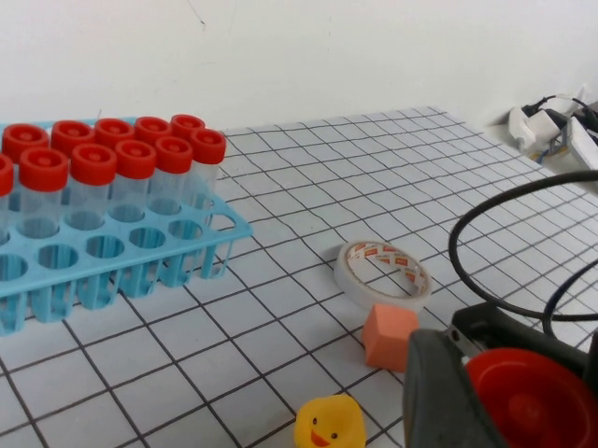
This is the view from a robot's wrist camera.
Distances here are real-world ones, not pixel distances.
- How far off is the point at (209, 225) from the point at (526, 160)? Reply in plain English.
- The straight-line distance between the point at (526, 160) and the point at (209, 225) is 73.0 cm.
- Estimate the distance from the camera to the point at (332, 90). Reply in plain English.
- By my estimate, the point at (332, 90) is 83.1 cm from the camera.
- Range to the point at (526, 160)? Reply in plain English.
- The point at (526, 160) lies at roughly 102.2 cm from the camera.
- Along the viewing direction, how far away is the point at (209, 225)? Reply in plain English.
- The point at (209, 225) sits 48.4 cm from the camera.
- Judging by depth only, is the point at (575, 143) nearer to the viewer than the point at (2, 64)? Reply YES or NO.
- NO
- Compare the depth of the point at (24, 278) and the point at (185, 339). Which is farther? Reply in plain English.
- Comparing the point at (185, 339) and the point at (24, 278), the more distant object is the point at (185, 339).
